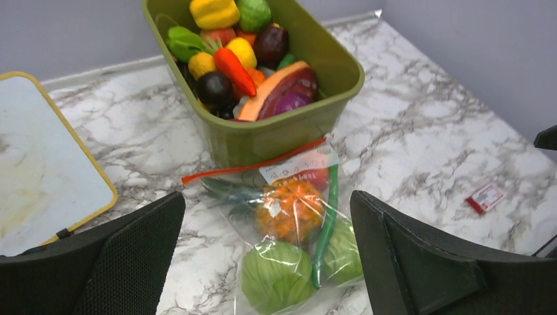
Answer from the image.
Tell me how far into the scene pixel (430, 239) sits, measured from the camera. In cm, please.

8.2 cm

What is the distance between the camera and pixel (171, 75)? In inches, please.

23.7 in

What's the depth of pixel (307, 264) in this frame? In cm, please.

34.7 cm

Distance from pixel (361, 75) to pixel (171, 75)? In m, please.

0.396 m

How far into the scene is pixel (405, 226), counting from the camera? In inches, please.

3.7 in

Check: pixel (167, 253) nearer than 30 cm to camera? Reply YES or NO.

YES

